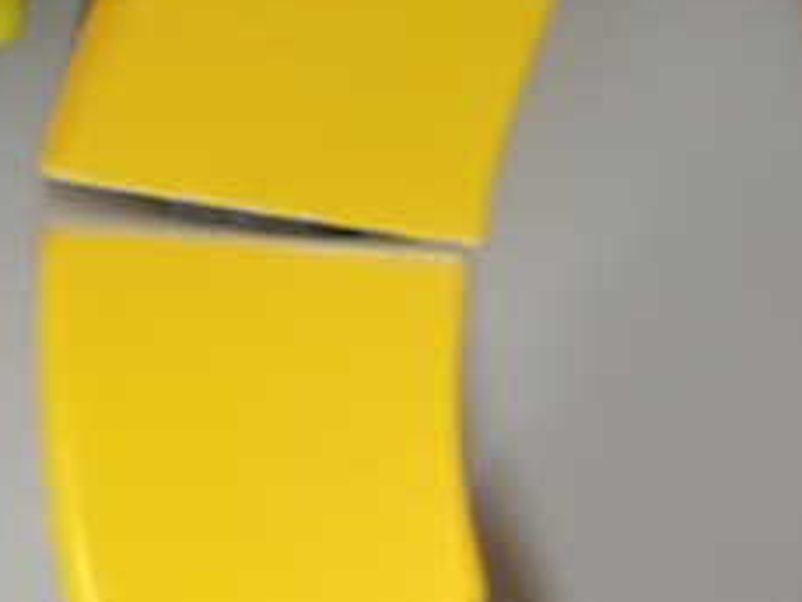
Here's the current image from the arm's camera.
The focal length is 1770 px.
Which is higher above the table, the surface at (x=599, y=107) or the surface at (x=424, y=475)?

The surface at (x=424, y=475) is higher.

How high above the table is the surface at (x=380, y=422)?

It's 2.7 cm up.

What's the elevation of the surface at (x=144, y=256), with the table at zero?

Its height is 3.4 cm.

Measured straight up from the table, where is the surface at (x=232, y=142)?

It's 3.2 cm up.

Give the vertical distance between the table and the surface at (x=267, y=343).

It's 3.1 cm up.

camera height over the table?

It's 19.1 cm up.

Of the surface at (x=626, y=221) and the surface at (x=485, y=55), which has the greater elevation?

It's the surface at (x=485, y=55).

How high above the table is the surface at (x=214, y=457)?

Its height is 3.3 cm.

